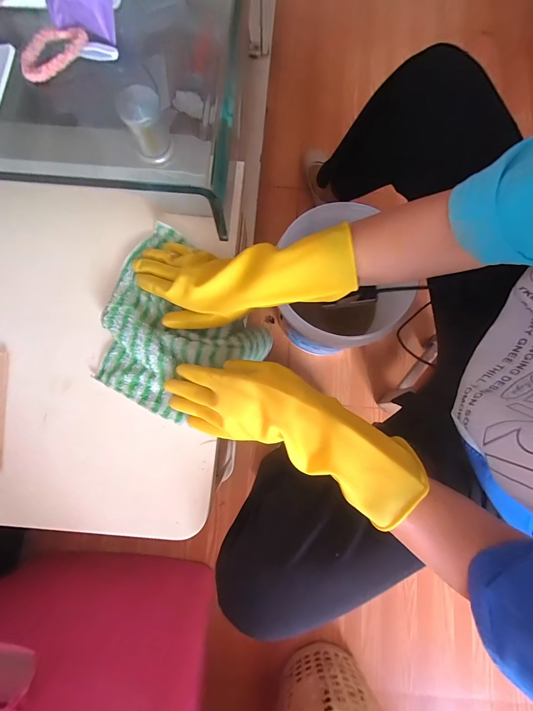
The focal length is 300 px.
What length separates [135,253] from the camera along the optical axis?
40.6cm

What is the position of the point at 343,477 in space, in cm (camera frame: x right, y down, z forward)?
(6.9, 10.9, 26.8)

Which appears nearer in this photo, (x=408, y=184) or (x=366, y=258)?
(x=366, y=258)

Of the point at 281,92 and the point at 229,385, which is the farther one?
the point at 281,92

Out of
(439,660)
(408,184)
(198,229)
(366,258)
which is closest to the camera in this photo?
(366,258)

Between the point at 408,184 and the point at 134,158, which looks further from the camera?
the point at 408,184

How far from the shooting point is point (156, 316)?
0.39 metres

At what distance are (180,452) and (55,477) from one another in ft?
0.51

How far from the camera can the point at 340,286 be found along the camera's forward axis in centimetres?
31.2

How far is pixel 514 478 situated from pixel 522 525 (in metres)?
0.14

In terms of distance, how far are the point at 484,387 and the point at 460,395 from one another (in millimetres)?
25

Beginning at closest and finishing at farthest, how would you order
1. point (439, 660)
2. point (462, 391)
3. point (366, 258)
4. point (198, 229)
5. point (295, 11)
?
point (366, 258)
point (462, 391)
point (198, 229)
point (439, 660)
point (295, 11)

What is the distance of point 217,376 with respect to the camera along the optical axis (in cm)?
31.0

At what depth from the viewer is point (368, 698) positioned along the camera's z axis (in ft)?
1.73

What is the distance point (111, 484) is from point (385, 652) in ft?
2.40

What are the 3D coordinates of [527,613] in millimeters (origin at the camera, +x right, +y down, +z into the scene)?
(174, 172, 199)

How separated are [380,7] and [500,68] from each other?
0.45 metres

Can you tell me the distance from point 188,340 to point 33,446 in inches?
9.19

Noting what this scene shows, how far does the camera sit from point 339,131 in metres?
0.99

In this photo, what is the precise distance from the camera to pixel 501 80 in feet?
3.39

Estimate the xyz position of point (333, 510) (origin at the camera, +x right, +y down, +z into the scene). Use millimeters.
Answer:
(78, 180, 348)

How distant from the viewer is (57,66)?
0.933 ft

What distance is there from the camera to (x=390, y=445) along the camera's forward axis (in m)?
0.28
